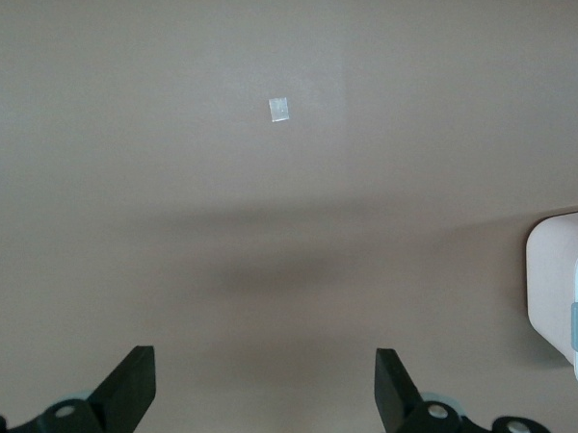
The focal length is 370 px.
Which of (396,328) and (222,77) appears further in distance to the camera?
(396,328)

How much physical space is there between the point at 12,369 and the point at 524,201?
821mm

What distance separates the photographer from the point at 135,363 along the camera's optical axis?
135 mm

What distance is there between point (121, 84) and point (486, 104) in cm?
49.7

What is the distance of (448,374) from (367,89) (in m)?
0.47

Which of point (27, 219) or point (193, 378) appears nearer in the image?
point (27, 219)

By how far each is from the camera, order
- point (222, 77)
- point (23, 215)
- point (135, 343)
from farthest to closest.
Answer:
point (135, 343), point (23, 215), point (222, 77)

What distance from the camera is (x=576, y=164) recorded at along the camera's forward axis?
0.54 m

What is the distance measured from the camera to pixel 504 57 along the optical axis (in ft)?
1.65

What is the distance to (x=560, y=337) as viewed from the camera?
48.7cm

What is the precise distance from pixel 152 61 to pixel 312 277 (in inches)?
14.66

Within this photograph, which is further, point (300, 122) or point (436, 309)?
point (436, 309)

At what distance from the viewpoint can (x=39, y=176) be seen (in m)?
0.51

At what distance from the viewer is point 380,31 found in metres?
0.49

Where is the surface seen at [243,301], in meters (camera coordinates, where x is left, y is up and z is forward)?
(0.069, -0.129, 0.565)

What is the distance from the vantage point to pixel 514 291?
0.58 meters

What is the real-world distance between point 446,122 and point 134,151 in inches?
17.08

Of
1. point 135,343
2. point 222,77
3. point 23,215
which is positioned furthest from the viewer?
point 135,343

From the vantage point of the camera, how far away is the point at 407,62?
0.50 m

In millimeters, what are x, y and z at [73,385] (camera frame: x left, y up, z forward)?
(340, -267, 586)

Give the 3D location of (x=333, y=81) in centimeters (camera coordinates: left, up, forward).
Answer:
(-6.0, 18.2, 50.0)

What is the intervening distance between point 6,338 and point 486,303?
742 mm

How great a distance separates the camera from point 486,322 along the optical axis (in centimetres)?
59.1
